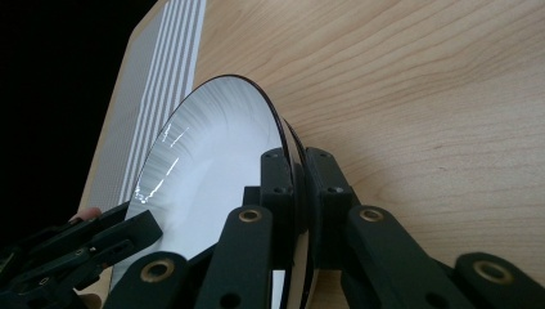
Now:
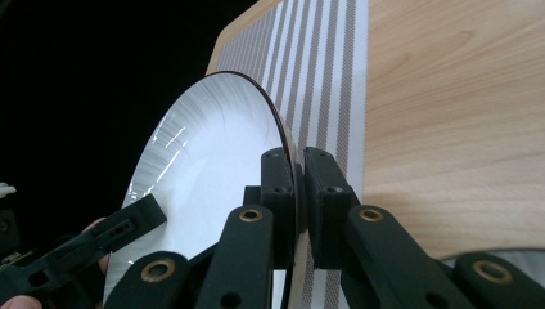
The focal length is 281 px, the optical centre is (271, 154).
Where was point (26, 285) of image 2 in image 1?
moved
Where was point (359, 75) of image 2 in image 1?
[195, 47]
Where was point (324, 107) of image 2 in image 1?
[178, 73]
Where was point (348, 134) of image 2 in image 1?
[186, 87]
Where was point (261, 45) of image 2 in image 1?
[153, 38]
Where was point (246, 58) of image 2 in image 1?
[144, 50]
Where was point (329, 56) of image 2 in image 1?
[185, 38]
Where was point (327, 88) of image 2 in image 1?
[181, 60]
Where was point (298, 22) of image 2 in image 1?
[174, 16]
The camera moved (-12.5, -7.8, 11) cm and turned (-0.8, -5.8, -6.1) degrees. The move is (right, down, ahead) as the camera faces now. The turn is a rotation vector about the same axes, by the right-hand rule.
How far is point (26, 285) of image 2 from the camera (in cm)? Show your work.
In image 1: it moved, so can't triangulate
Depth by eye ≈ 14.7 cm
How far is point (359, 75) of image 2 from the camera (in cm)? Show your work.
In image 1: (195, 47)
Lens distortion: small
Without the rotation = (195, 47) rotated by (0.8, 5.8, 6.1) degrees = (236, 39)
Shift in x = 236 − 359 = -123 px
Pixels from centre = 236 − 271 = -35 px
Depth = (focal length × move right − pixels from centre × move ahead) ÷ shift = (281 × (-12.5) − (-35) × 11) ÷ (-123) = (-3512.5 − (-385)) ÷ (-123) = -3127.5 ÷ (-123) = 25.4 cm
